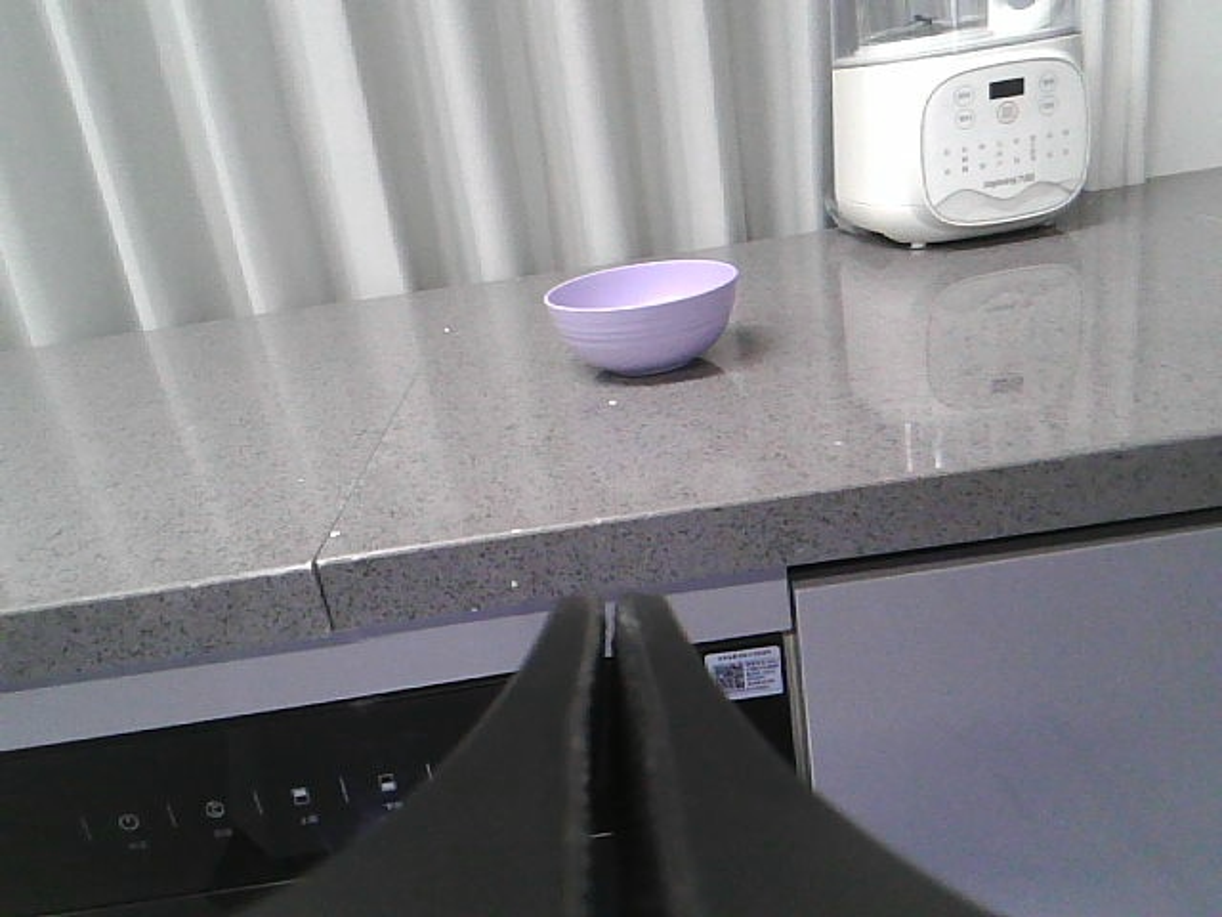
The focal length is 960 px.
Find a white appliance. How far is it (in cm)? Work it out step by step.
Position in the image: (961, 123)
Endpoints: (833, 123), (1087, 123)
Apparent size = 1087 − 833 = 254 px
True size ≈ 22.3 cm
Distance = focal length × true size ÷ apparent size = 960 × 22.3 ÷ 254 = 84.3 cm
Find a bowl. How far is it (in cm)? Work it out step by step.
Position in the image: (634, 319)
Endpoints: (559, 332), (733, 304)
Apparent size = √((733 − 559)² + (332 − 304)²) = 176 px
True size ≈ 11.6 cm
Distance = focal length × true size ÷ apparent size = 960 × 11.6 ÷ 176 = 63.3 cm
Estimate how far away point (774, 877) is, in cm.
6.4
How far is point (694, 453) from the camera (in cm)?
51.8
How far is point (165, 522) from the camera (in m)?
0.536
